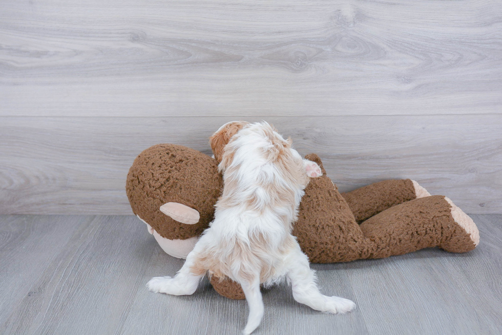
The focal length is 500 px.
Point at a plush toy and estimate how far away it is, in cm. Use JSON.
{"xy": [320, 216], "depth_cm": 82.9}
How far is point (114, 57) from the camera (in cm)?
90.4
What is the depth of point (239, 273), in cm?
72.1
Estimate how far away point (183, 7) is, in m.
0.875
